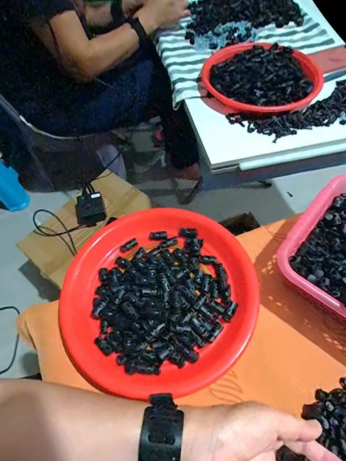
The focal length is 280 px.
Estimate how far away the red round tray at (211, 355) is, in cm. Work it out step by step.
Endpoints: (58, 305), (260, 305)
Actual size ~ 27.6 cm
Apparent size = 260 - 58 = 202 px
Distance = focal length * actual size / apparent size = 280 * 27.6 / 202 = 38.3 cm
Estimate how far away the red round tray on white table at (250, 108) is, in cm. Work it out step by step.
Endpoints: (200, 78), (323, 78)
Actual size ~ 27.8 cm
Apparent size = 323 - 200 = 123 px
Distance = focal length * actual size / apparent size = 280 * 27.8 / 123 = 63.3 cm
